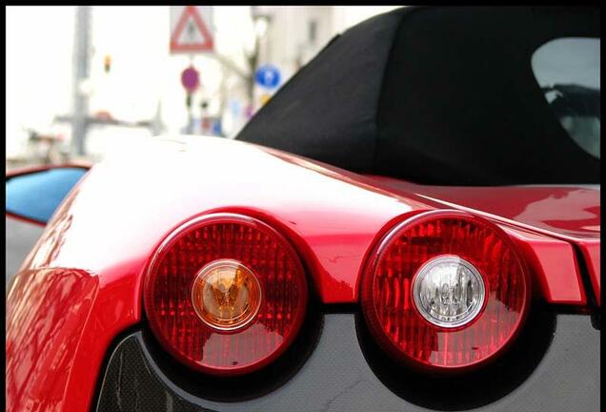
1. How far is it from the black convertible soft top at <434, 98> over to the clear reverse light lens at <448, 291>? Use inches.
24.8
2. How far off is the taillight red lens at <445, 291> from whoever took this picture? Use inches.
44.9
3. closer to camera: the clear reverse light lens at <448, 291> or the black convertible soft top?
clear reverse light lens
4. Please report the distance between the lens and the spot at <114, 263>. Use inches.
45.8
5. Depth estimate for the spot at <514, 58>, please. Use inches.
70.4
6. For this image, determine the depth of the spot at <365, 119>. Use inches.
64.3
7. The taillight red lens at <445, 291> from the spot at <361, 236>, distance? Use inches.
4.0
